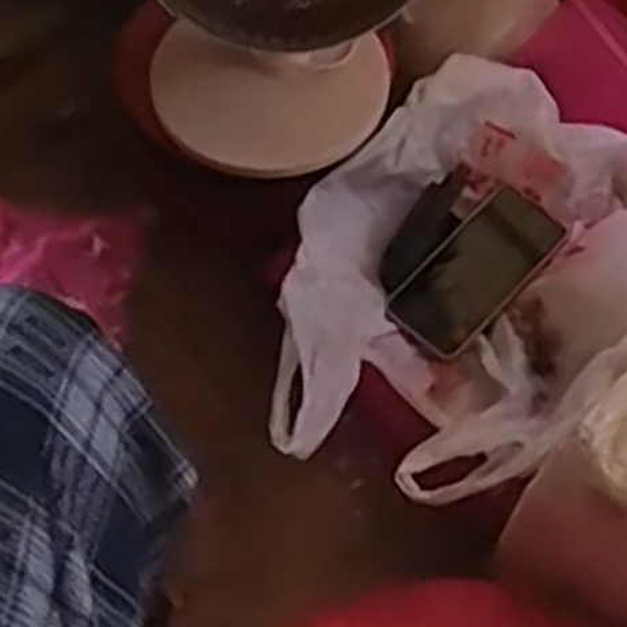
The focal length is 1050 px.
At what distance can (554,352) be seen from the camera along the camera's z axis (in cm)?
88.5

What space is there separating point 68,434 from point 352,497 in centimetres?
42.4

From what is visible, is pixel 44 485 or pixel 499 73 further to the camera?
pixel 499 73

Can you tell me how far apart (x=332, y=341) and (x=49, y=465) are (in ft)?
1.35

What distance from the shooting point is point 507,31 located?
0.99 meters

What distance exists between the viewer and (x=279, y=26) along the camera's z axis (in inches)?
30.85

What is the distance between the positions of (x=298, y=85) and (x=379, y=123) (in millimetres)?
85

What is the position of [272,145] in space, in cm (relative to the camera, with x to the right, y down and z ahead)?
(-3.5, -14.7, 91.2)

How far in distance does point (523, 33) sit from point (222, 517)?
1.757ft

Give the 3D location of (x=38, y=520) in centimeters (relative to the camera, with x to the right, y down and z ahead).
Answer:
(-12.1, 9.1, 47.5)

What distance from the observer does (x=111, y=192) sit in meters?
1.01

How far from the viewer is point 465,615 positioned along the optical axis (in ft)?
2.10

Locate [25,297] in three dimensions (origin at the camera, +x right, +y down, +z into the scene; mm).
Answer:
(-143, -9, 530)

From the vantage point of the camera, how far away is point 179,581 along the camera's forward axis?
0.87 m

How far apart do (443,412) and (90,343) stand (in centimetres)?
41.0

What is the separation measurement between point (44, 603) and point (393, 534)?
441 mm

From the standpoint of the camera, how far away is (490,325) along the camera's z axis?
0.92 m

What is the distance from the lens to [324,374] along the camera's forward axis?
2.777ft

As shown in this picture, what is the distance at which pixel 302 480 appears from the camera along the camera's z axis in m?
0.90
